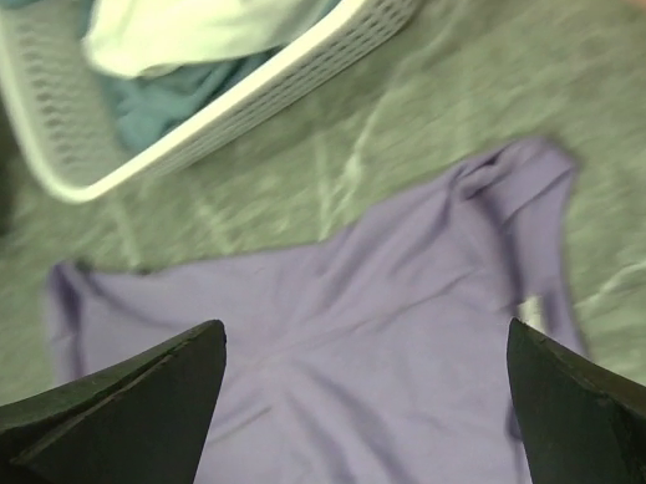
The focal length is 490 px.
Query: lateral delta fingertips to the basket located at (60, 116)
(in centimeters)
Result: 25.9 left
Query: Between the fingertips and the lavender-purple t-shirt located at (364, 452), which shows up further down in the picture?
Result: the lavender-purple t-shirt located at (364, 452)
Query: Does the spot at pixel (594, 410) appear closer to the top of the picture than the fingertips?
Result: no
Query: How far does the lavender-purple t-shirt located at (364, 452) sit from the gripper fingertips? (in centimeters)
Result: 24.0
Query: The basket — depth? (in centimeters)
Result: 39.5
